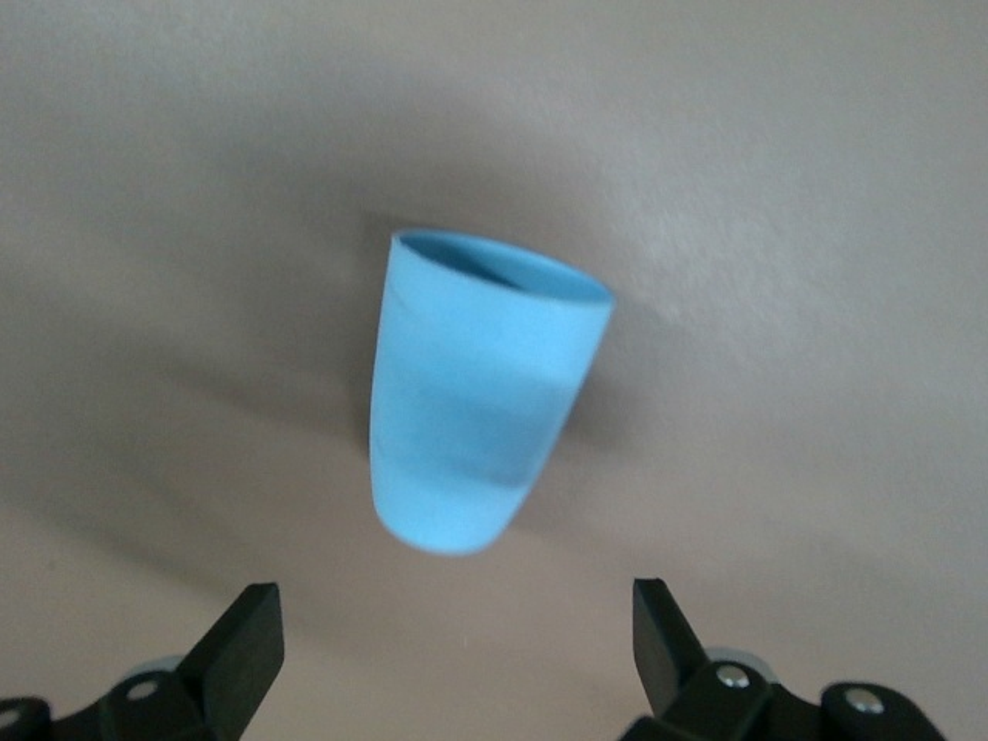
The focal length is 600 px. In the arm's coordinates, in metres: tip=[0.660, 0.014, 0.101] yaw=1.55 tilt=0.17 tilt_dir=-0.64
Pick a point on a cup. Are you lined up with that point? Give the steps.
Cup: pixel (477, 386)
Where the gripper would land: (477, 516)
Gap right in the image ≈ 0.003 m
Gap up in the image ≈ 0.049 m
Image right, in the arm's axes = (cos(yaw), sin(yaw)) = (cos(1.55), sin(1.55)) = (0.021, 1.000)
Image up, in the arm's axes = (-sin(yaw), cos(yaw)) = (-1.000, 0.021)
Move = gap right · image right + gap up · image up = 0.003 · (0.021, 1.000) + 0.049 · (-1.000, 0.021) = (-0.049, 0.004) m
New position = tip + move = (0.660, 0.014) + (-0.049, 0.004) = (0.611, 0.018) m
Length of the move = √((-0.049)² + 0.004²) = 0.049 m
Lined up (within 0.02 m)? 0.049 ≥ 0.02, so no
